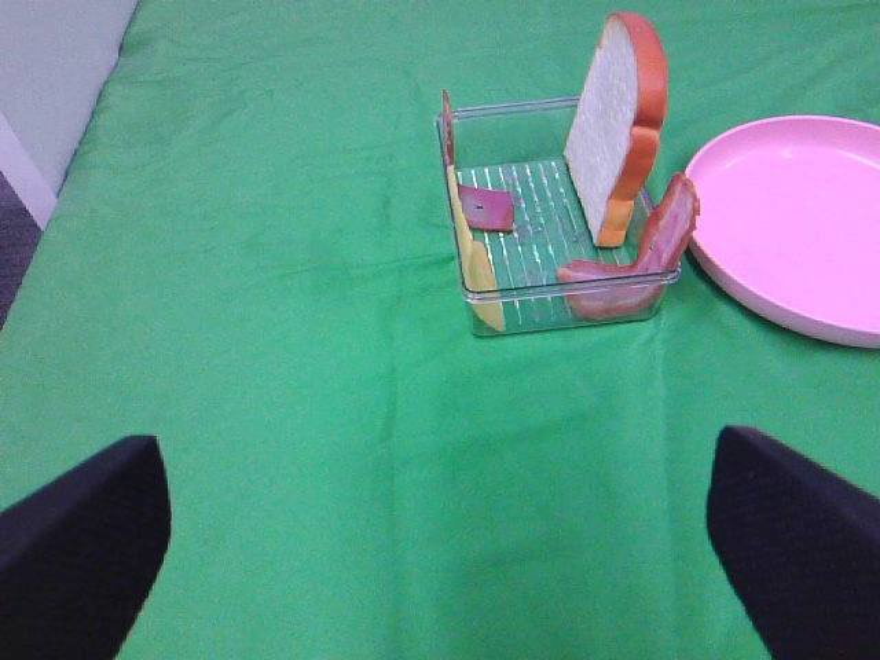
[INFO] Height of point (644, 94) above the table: 4.8 inches.
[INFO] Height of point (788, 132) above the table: 1.0 inches.
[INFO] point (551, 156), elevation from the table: 0.0 inches.
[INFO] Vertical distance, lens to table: 14.2 inches.
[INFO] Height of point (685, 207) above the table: 3.3 inches.
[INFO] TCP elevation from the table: 9.7 inches.
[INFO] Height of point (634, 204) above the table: 1.6 inches.
